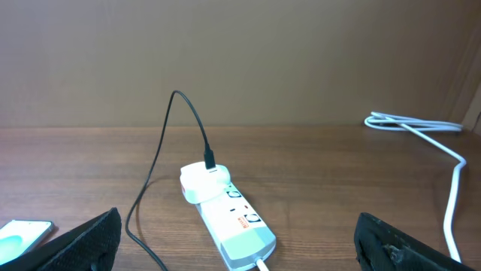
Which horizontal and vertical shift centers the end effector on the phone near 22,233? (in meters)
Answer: 0.284 m left and 0.179 m down, then it's aligned.
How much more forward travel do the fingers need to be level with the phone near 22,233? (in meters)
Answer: Approximately 0.161 m.
